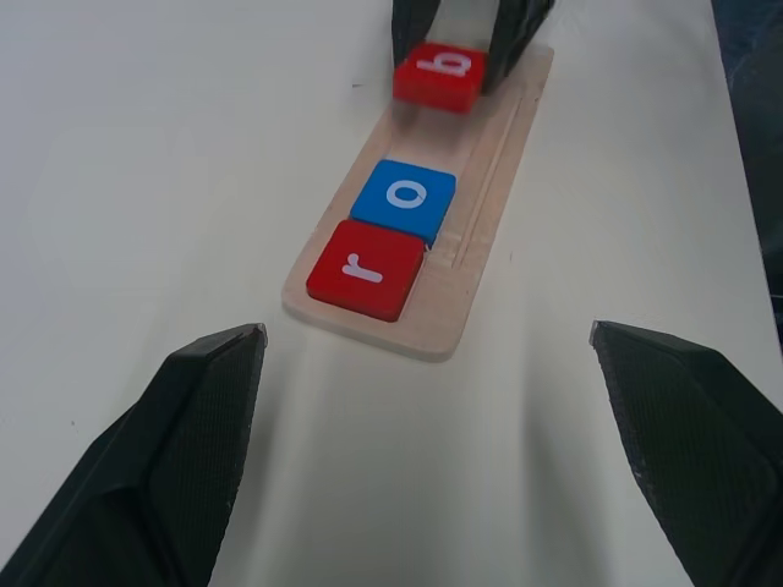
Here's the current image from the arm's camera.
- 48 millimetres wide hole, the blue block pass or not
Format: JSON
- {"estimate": true}
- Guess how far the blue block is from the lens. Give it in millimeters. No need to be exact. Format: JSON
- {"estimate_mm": 151}
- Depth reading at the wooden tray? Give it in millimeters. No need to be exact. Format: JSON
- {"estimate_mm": 169}
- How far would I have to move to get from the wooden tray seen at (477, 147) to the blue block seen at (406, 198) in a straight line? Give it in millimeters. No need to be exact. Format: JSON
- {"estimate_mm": 39}
